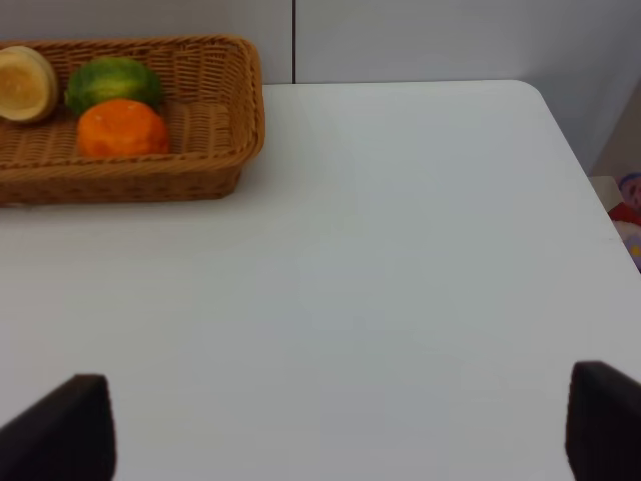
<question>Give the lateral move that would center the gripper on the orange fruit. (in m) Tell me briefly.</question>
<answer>About 0.166 m to the left.</answer>
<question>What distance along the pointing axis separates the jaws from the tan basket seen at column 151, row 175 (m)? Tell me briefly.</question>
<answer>About 0.363 m, forward only.</answer>
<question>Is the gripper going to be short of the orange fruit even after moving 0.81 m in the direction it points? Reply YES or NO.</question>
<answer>NO</answer>
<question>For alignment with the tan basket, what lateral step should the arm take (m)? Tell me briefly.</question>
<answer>Approximately 0.135 m to the left.</answer>
